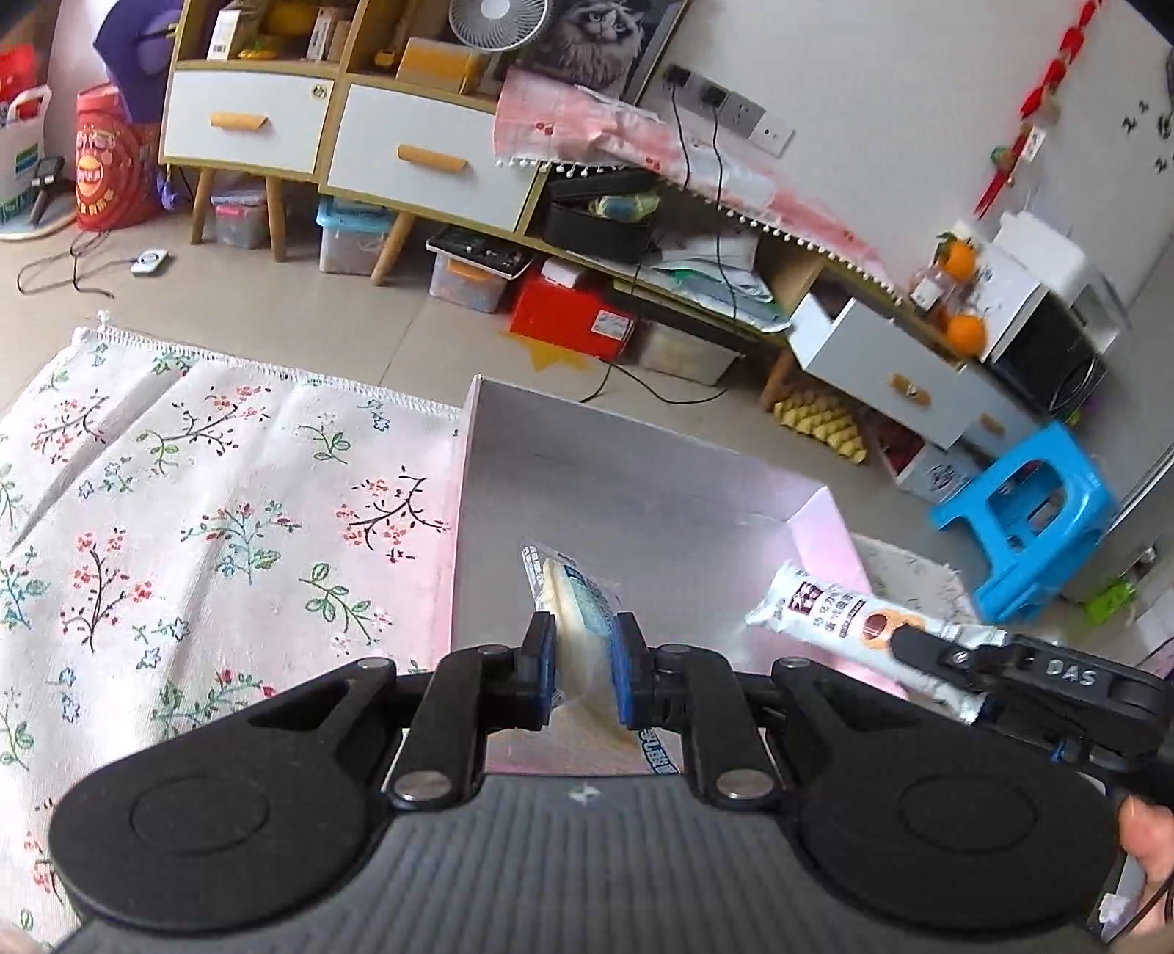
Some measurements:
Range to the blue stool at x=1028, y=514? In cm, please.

Close to 123.1 centimetres.

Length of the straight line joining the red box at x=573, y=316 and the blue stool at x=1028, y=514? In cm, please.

The distance is about 142.8 centimetres.

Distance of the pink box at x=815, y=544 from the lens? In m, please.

Around 0.351 metres.

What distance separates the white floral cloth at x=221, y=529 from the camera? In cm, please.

Somewhere near 20.9 centimetres.

